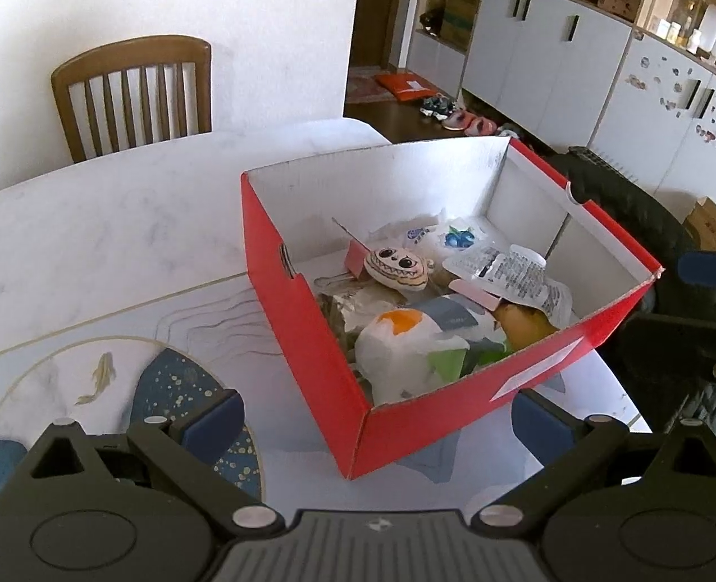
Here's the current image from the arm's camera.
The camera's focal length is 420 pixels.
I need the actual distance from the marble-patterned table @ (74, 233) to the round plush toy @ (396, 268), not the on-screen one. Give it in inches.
14.0 inches
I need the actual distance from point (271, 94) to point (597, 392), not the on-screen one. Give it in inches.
46.9 inches
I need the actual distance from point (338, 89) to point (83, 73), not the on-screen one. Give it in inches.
31.5 inches
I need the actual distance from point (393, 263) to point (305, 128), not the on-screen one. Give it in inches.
13.8 inches
